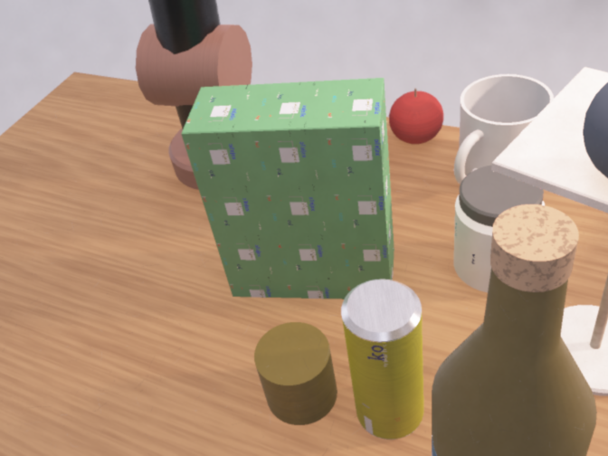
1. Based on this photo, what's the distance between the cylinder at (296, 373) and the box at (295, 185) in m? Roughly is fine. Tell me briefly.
Between the cylinder at (296, 373) and the box at (295, 185), the distance is 0.15 metres.
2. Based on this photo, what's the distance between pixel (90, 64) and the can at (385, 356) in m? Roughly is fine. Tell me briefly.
Between pixel (90, 64) and the can at (385, 356), the distance is 2.61 metres.
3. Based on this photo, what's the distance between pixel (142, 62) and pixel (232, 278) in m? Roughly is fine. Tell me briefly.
Between pixel (142, 62) and pixel (232, 278), the distance is 0.25 metres.
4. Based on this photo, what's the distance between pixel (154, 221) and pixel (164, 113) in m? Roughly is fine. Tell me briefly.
Between pixel (154, 221) and pixel (164, 113), the distance is 0.22 metres.
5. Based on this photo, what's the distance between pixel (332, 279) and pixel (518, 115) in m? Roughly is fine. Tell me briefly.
Between pixel (332, 279) and pixel (518, 115), the distance is 0.29 metres.
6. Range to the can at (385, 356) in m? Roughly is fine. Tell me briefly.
The distance from the camera to the can at (385, 356) is 0.45 metres.
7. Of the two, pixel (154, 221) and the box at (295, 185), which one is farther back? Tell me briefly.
Ranking pixel (154, 221) and the box at (295, 185) by depth, the farther comes out as pixel (154, 221).
